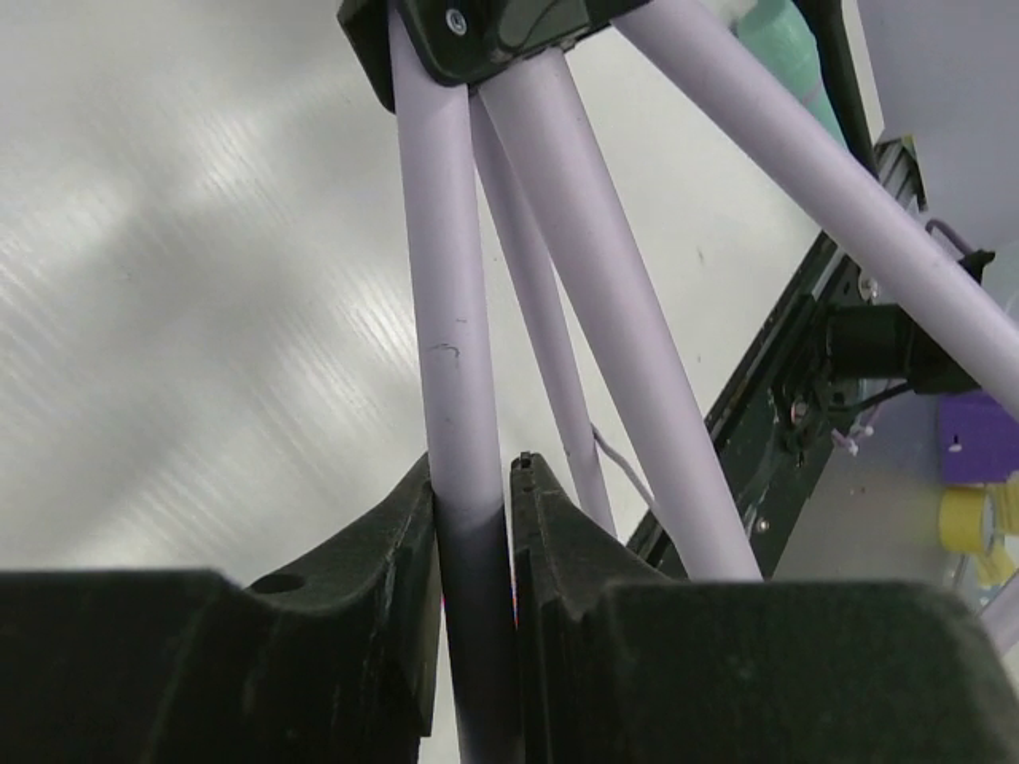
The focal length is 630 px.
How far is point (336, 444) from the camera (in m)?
0.241
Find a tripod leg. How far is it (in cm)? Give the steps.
Pixel: (532, 102)
Endpoints: (589, 340), (661, 311)
Span in pixels = √((661 - 589)² + (340 - 311)²) = 78 px
Actual span ≈ 1.5 cm
Distance = focal length · actual span / span in pixels = 630 · 1.5 / 78 = 12.1 cm
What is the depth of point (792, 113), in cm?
12.3
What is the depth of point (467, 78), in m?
0.110
